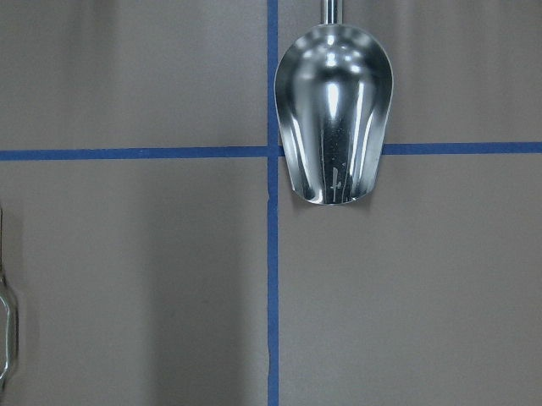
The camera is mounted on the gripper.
What is the direct line distance between pixel x=401, y=386 and pixel x=467, y=250? Use mm. A rough figure will do.
About 133 millimeters.
If you stretched a string from pixel x=206, y=53 straight to pixel x=230, y=342, how long would it be? Use mm. A rough figure will do.
About 267 millimeters.
Depth estimate for pixel x=109, y=292, please. Use mm. A rough figure will do.
About 364 millimeters.
Depth of pixel x=230, y=342 from the viewer? Use mm. A rough figure will do.
About 356 millimeters.
Distance of pixel x=212, y=288 from the lens? Use mm. A rough figure will do.
About 359 millimeters.
Say the depth of pixel x=206, y=53. Use mm. A rough figure will do.
About 364 millimeters.
